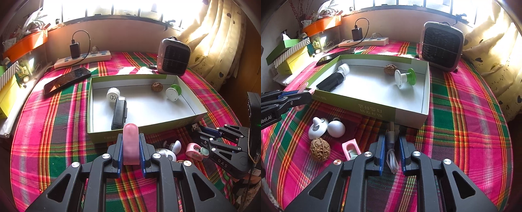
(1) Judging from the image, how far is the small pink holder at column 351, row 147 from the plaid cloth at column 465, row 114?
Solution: 19.2 cm
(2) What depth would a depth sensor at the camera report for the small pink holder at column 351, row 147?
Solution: 10.2 cm
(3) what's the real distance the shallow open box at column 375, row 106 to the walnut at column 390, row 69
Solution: 10.7 cm
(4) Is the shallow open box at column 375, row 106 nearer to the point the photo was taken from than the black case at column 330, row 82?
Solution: Yes
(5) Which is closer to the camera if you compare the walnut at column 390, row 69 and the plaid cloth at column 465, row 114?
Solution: The plaid cloth
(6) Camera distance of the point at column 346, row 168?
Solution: 6.4 cm
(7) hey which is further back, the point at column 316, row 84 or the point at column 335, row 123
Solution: The point at column 316, row 84
